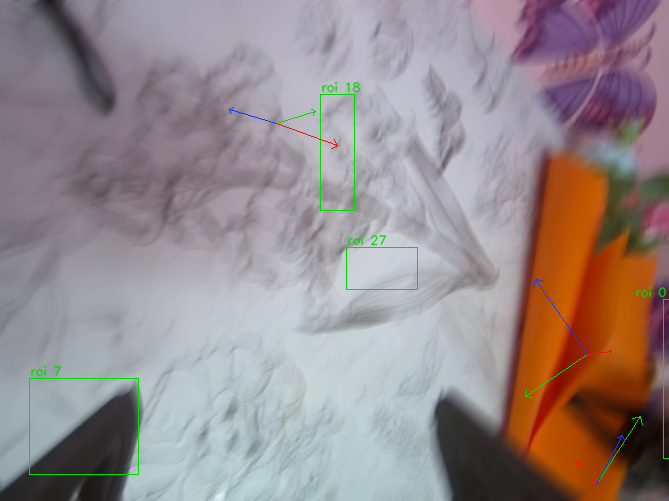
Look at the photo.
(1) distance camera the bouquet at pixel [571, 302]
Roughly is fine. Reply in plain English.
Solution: From the viewpoint of this photo, the bouquet at pixel [571, 302] is 41 centimeters away.
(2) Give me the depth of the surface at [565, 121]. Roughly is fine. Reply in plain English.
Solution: The range from the camera to the surface at [565, 121] is 59 centimeters.
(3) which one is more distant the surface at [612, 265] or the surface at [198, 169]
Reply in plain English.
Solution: Of the surface at [612, 265] and the surface at [198, 169], the one farther from the camera is the surface at [612, 265].
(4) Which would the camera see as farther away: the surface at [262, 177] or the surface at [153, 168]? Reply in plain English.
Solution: Seen from the camera, of the surface at [262, 177] and the surface at [153, 168] the further one is the surface at [262, 177].
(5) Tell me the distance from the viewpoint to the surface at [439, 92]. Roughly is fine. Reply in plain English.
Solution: Looking through the camera, the surface at [439, 92] is about 33 centimeters away.
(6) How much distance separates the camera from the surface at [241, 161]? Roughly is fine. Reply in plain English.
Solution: The surface at [241, 161] sits 19 centimeters from the camera.
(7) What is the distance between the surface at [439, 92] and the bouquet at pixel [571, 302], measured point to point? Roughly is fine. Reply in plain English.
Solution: distance from the surface at [439, 92] to the bouquet at pixel [571, 302] is roughly 28 centimeters
